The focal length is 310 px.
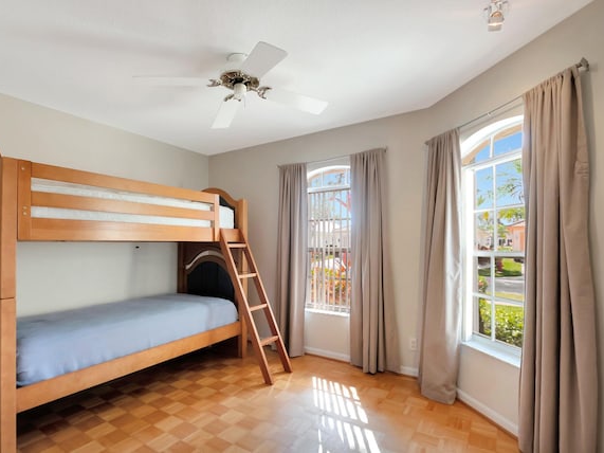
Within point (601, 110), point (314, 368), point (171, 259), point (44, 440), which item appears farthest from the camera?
point (171, 259)

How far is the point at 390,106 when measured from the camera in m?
2.91

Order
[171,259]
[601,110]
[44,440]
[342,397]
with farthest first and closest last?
[171,259], [342,397], [44,440], [601,110]

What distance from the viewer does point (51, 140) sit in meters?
2.83

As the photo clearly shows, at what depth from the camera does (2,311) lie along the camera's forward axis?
5.56 ft

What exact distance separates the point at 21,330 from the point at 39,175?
3.55 feet

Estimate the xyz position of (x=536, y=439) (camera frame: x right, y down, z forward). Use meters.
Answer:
(1.28, 1.16, 1.75)

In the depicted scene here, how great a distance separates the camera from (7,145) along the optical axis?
2.57 metres

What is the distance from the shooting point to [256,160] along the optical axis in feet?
13.3

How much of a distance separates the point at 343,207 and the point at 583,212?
6.94 ft

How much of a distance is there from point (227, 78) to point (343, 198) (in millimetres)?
1826

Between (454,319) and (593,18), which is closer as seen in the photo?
(593,18)

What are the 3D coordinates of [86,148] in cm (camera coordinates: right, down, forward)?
(-217, -78, 309)

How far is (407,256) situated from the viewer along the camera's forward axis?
304 cm

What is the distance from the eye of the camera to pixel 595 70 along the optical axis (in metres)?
1.62

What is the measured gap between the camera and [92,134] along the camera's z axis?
3146 mm

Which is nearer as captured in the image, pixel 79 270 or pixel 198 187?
pixel 79 270

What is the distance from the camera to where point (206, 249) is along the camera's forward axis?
3.72 metres

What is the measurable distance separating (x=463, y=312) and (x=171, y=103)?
3.06 meters

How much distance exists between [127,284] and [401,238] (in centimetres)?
296

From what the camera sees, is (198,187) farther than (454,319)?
Yes

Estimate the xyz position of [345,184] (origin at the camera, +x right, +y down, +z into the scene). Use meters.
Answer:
(0.48, -0.46, 3.50)

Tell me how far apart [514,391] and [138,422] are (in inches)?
101
